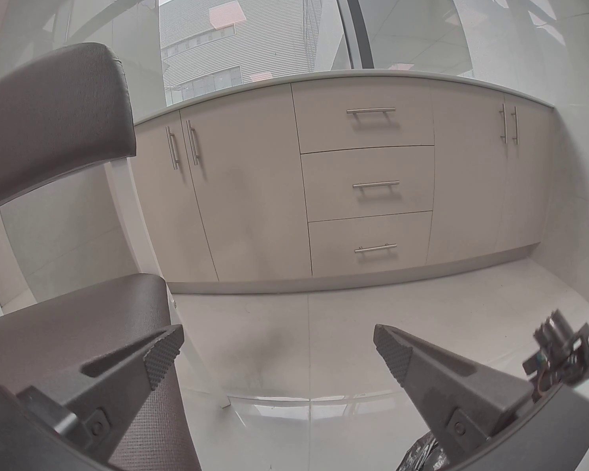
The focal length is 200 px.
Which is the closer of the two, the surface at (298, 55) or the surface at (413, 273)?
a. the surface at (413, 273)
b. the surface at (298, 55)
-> a.
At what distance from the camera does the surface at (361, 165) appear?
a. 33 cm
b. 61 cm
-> b.
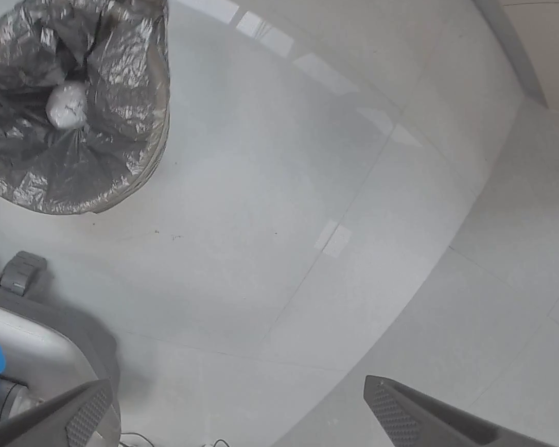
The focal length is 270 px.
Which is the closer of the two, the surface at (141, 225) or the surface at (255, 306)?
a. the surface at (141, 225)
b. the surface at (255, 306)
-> a.
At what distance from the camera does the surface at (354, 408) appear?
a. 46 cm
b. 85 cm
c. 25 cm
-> b.
